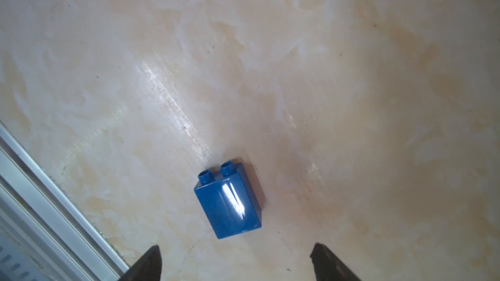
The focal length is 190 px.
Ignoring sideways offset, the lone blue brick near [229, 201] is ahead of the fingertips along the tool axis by 1.2 in.
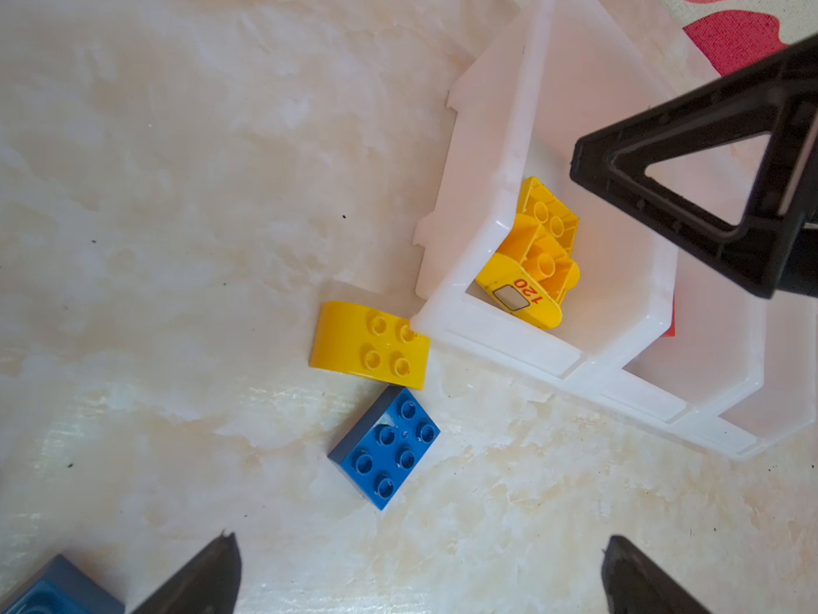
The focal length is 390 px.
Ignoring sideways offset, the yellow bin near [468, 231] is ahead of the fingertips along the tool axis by 4.6 in.
